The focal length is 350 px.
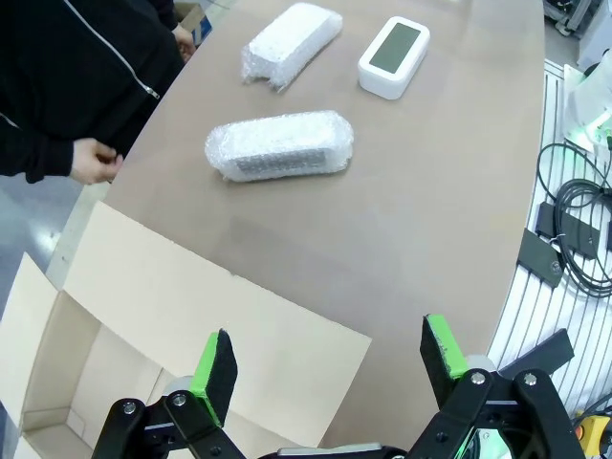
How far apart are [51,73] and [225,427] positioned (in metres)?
0.58

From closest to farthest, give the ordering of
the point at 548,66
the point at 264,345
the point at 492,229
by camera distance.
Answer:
the point at 264,345, the point at 492,229, the point at 548,66

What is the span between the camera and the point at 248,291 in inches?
12.26

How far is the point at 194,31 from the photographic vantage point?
165.7 cm

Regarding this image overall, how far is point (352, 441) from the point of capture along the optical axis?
366 millimetres

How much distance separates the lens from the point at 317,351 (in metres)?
0.29

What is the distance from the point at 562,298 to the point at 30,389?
0.86 meters

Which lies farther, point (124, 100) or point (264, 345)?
point (124, 100)

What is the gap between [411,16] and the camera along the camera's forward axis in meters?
0.51

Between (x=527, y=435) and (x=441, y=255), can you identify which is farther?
(x=441, y=255)

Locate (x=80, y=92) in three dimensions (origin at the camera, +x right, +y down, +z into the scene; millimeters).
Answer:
(-370, -233, 456)

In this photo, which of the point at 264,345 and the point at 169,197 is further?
the point at 169,197

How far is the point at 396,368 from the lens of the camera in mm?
383

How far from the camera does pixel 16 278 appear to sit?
1.238ft

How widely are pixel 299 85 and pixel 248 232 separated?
0.788 feet

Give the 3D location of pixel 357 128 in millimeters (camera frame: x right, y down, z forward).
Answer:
(74, -146, 467)

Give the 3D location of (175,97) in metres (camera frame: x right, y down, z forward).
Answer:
(-0.218, -0.230, 0.528)

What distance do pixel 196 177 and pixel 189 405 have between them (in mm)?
429

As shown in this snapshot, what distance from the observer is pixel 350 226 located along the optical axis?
0.43 metres

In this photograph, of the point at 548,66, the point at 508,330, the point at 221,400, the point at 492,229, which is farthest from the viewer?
the point at 548,66

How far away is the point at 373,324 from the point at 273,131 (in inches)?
10.18

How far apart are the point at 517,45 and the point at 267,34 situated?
445 millimetres

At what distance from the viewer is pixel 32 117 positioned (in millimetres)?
426
